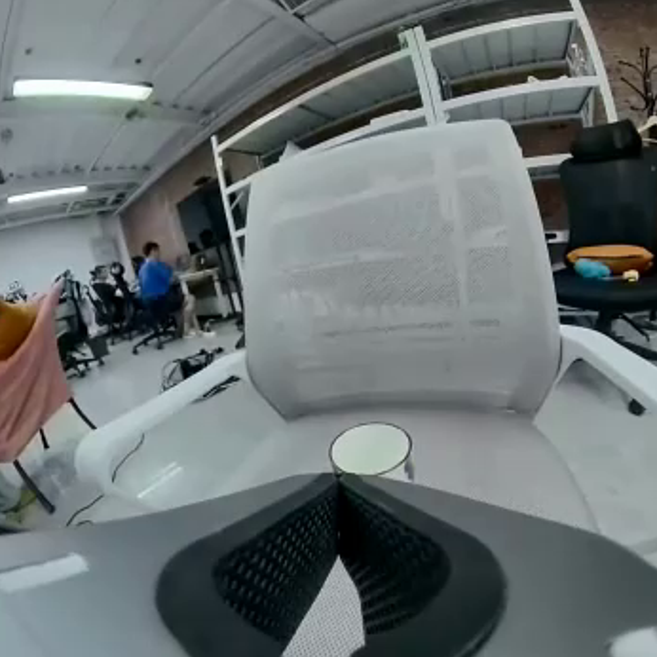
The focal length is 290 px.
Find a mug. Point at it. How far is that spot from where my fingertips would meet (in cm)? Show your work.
Where the fingertips would meet: at (321, 466), depth ≈ 10.7 cm
Mug: at (371, 452), depth ≈ 24.1 cm
Ahead = object depth - fingertip depth = 24.1 - 10.7 = 13.4 cm
Right of the fingertips ≈ 3.5 cm
Down from the fingertips ≈ 5.4 cm
Distance = √(ahead² + right² + down²) = √(13.4² + 3.5² + 5.4²) = 14.9 cm
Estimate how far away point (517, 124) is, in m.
1.580
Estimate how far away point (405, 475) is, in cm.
22.9
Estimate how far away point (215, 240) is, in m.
3.027
